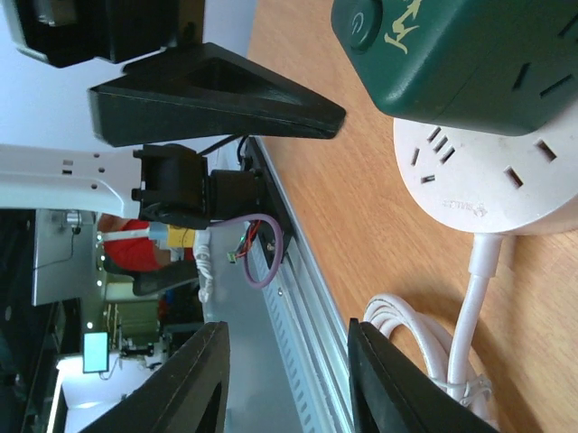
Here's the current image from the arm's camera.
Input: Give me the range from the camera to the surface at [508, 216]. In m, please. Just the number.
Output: 0.120
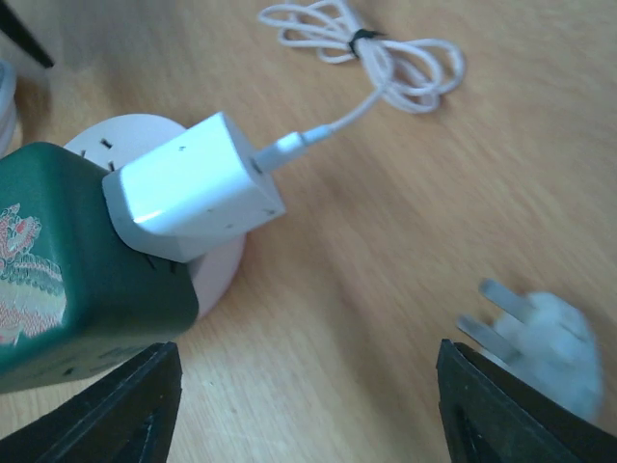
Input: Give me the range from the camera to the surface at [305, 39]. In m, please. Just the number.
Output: 0.197
